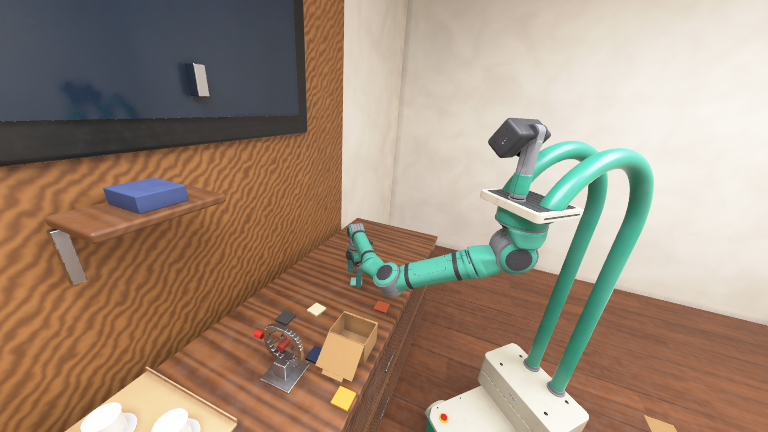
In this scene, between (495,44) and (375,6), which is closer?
(375,6)

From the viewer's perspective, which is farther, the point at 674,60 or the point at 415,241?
the point at 674,60

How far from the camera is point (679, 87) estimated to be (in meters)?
2.22

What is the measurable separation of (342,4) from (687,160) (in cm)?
307.1

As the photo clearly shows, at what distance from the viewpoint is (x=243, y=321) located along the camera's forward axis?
1152 mm

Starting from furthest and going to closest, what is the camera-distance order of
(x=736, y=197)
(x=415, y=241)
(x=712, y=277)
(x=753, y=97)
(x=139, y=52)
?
(x=712, y=277), (x=736, y=197), (x=753, y=97), (x=415, y=241), (x=139, y=52)

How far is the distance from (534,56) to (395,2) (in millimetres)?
1363

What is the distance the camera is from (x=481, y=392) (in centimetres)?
149.4

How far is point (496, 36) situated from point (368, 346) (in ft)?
9.47

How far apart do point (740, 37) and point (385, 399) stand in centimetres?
353.4

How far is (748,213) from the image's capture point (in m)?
2.32

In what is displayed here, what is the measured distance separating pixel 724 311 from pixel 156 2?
15.095 ft

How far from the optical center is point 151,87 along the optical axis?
0.82 metres

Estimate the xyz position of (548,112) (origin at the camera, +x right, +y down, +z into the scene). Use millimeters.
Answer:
(1575, -991, 2601)

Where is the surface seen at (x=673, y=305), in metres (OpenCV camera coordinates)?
(2.879, 0.890, 2.703)

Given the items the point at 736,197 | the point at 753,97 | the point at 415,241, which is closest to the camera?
the point at 415,241

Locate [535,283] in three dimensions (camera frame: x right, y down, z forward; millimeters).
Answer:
(1605, 715, 2878)

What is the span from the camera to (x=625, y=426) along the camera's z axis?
1596 millimetres

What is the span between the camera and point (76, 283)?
2.368ft

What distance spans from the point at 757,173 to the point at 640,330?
62.27 inches

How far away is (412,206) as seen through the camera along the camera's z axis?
135.88 inches

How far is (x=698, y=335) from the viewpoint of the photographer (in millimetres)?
2339

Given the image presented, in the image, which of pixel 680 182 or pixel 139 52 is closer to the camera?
pixel 139 52
